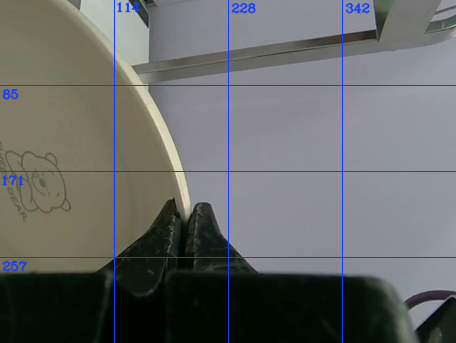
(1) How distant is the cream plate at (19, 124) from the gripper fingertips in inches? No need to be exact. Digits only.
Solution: 3
